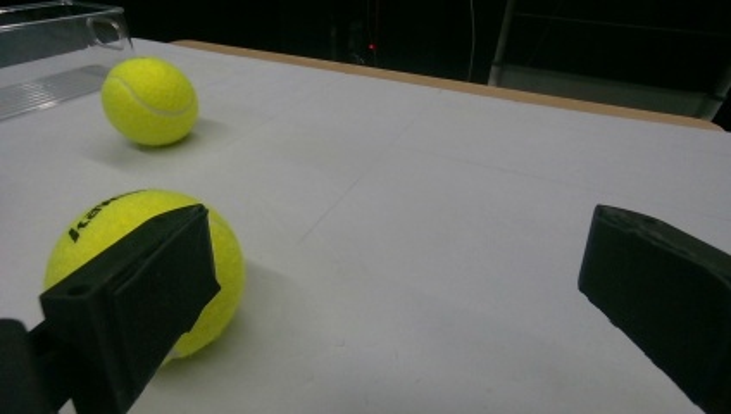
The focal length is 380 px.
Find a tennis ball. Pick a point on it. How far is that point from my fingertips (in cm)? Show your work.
Where the fingertips would meet: at (394, 228), depth ~ 11.2 cm
Tennis ball: at (149, 92), depth ~ 26.2 cm
Ahead = object depth - fingertip depth = 26.2 - 11.2 = 15.0 cm
Right of the fingertips ~ -16.0 cm
Down from the fingertips ~ -8.7 cm
Distance = sqrt(ahead**2 + right**2 + down**2) = sqrt(15.0**2 + (-16.0)**2 + (-8.7)**2) = 23.6 cm
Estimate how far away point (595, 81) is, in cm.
145.4
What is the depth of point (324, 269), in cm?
19.2
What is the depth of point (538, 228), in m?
0.22
